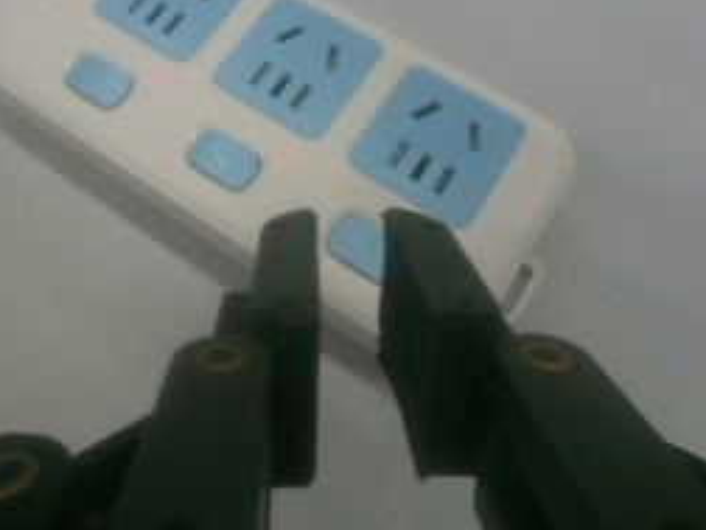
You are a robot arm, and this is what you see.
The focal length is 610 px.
Is a small leftward camera yaw a good way to centre the blue button seen at (225, 158)? yes
Hooking the power strip and towing it rightward across the picture would take it which way, away from the centre or toward the centre? toward the centre
